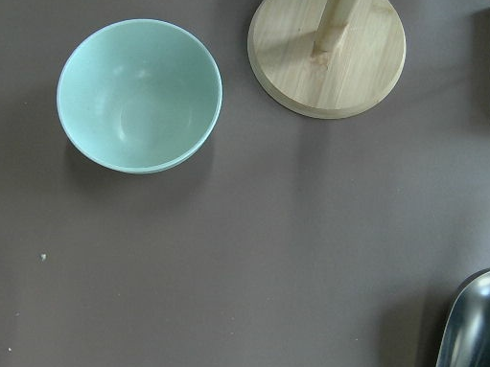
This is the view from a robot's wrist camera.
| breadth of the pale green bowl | 134 mm |
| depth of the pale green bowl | 409 mm |
